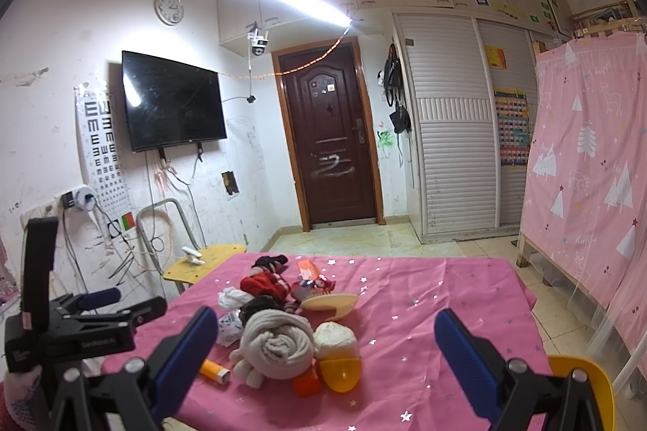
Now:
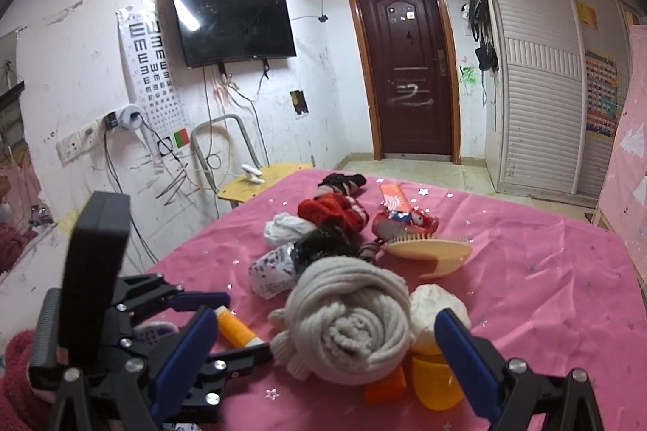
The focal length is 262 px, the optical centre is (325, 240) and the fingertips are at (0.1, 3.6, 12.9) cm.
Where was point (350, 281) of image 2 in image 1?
[273, 320]
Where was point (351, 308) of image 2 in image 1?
[276, 335]
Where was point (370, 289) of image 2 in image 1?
[286, 325]
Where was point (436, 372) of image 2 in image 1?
[333, 367]
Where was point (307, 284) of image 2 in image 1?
[250, 325]
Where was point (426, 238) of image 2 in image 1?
[323, 294]
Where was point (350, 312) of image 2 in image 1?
[276, 337]
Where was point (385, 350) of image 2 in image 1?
[296, 353]
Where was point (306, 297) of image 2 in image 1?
[251, 331]
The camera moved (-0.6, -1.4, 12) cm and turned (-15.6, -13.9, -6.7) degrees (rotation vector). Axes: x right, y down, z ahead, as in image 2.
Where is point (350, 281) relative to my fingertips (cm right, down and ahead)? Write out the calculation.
Match in image 1: (273, 320)
Lens distortion: too large to triangulate
Depth by eye ≈ 12.7 cm
Right of the camera = (x − centre x) × depth ÷ focal length = (350 − 325) × 12.7 ÷ 262 = 1.2 cm
Down from the camera = (y − centre y) × depth ÷ focal length = (281 − 240) × 12.7 ÷ 262 = 2.0 cm
From the fingertips = (right, down, depth) − fingertips = (1.2, 2.0, 12.7) − (0.1, 3.6, 12.9) = (1.1, -1.6, -0.2) cm
Would the fingertips close on that exact spot? maybe
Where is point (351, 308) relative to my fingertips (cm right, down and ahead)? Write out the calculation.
Match in image 1: (276, 335)
Lens distortion: too large to triangulate
Depth by eye ≈ 12.6 cm
Right of the camera = (x − centre x) × depth ÷ focal length = (351 − 325) × 12.6 ÷ 262 = 1.3 cm
Down from the camera = (y − centre y) × depth ÷ focal length = (308 − 240) × 12.6 ÷ 262 = 3.3 cm
From the fingertips = (right, down, depth) − fingertips = (1.3, 3.3, 12.6) − (0.1, 3.6, 12.9) = (1.2, -0.3, -0.3) cm
Would the fingertips close on that exact spot? yes
